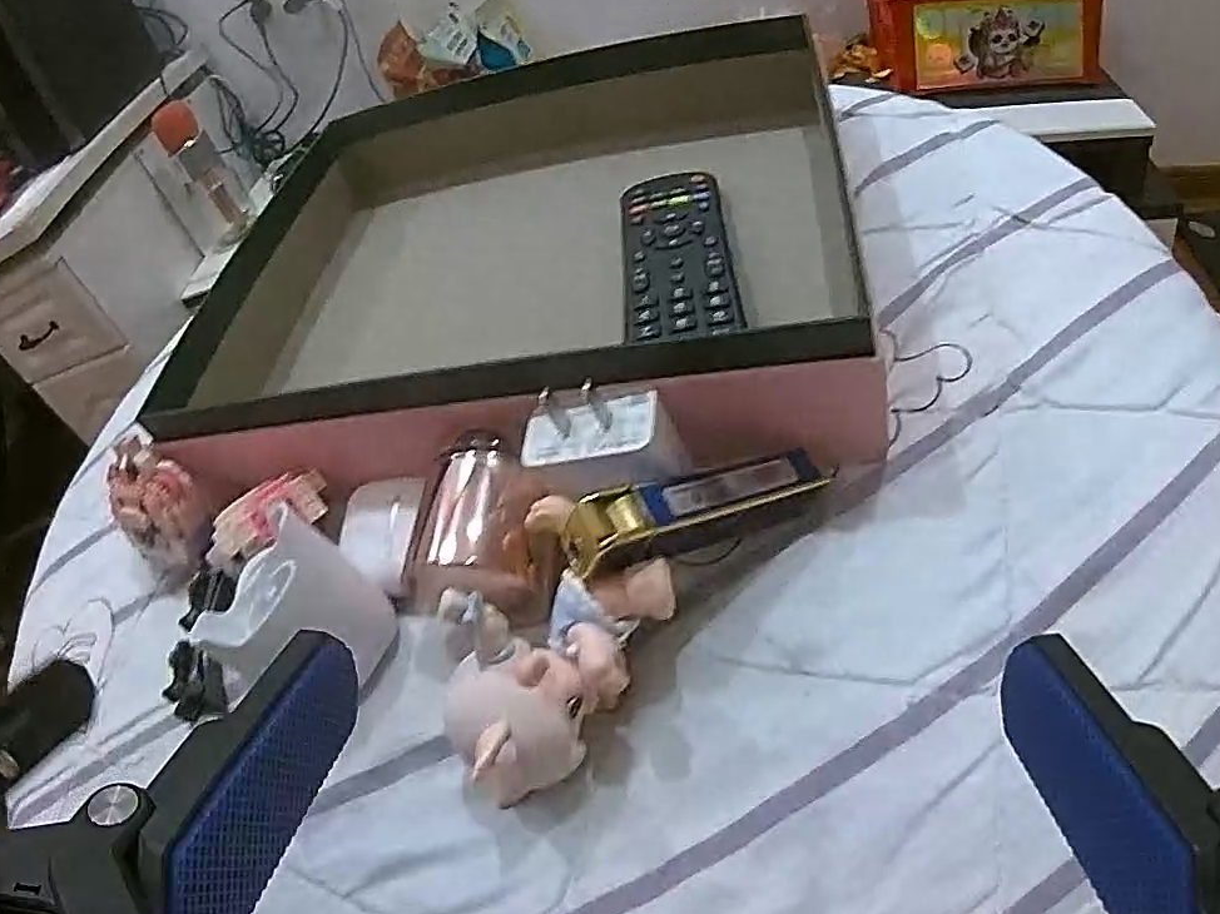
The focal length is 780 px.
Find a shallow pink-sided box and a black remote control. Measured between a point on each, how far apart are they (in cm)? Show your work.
Shallow pink-sided box: pixel (773, 410), depth ≈ 22.6 cm
Black remote control: pixel (679, 261), depth ≈ 29.7 cm
Offset across the image ≈ 6.5 cm
Depth offset = 29.7 - 22.6 = 7.1 cm
Straight-line distance = sqrt(offset across the image^2 + depth offset^2) = sqrt(6.5^2 + 7.1^2) = 9.6 cm
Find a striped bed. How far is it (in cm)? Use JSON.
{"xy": [940, 693], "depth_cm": 18.6}
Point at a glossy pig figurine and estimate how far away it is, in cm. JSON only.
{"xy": [530, 711], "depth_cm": 17.7}
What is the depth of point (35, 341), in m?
0.904
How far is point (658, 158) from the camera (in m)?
0.385
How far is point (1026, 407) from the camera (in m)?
0.238
